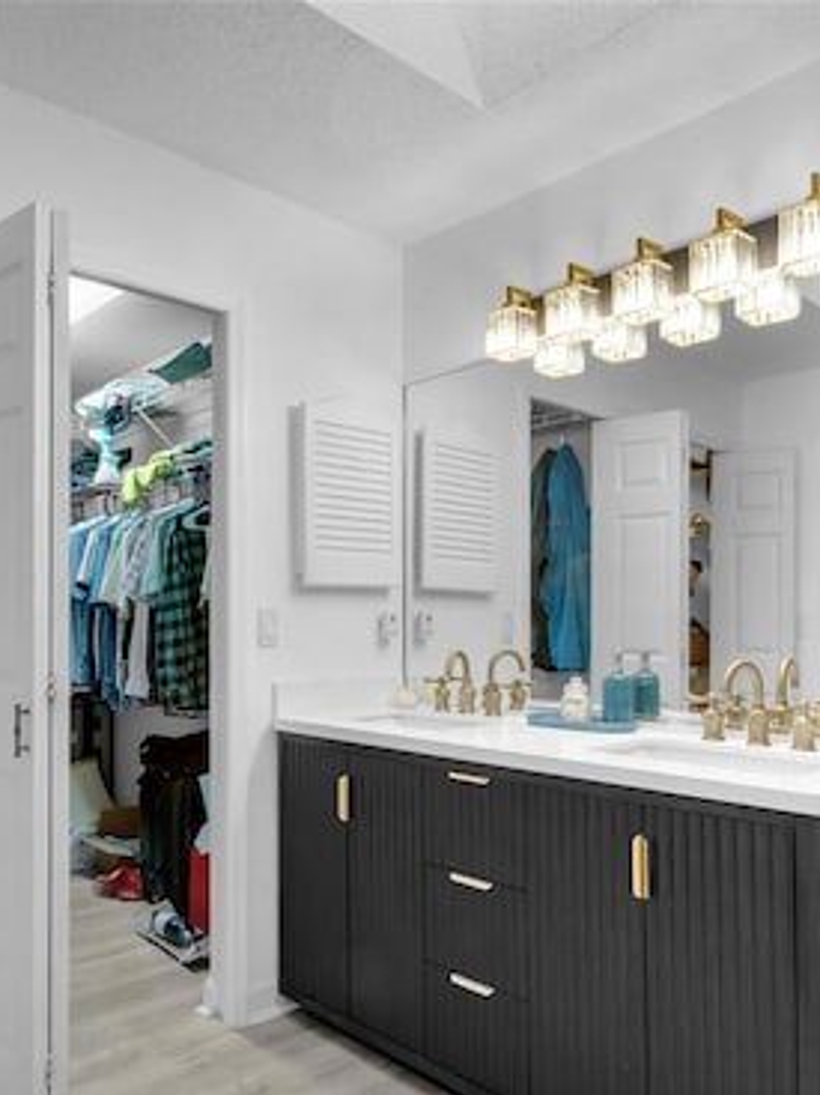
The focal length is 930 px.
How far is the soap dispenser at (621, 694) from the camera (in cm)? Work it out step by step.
Opposite edges: (620, 653), (620, 725)
Physical size ≈ 20.0 cm
Size in pixels = 725 − 653 = 72 px
Distance from the camera = focal length × physical size / size in pixels = 930 × 20.0 / 72 = 258.3 cm
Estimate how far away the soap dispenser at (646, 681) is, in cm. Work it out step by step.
Opposite edges: (647, 651), (649, 721)
Physical size ≈ 19.4 cm
Size in pixels = √((649 − 647)² + (721 − 651)²) = 70 px
Distance from the camera = focal length × physical size / size in pixels = 930 × 19.4 / 70 = 257.7 cm
